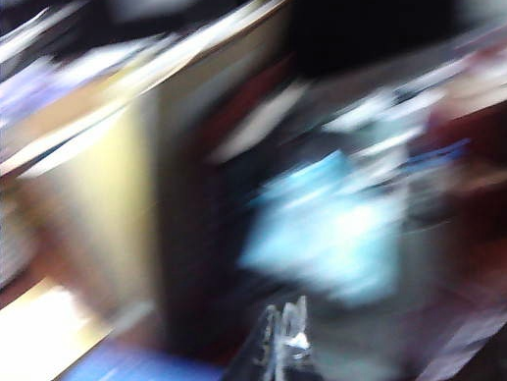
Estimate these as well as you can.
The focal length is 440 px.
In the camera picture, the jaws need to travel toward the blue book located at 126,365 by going down.
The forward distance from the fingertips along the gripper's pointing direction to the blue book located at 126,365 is 201 mm.
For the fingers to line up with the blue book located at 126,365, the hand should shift 188 mm to the left.
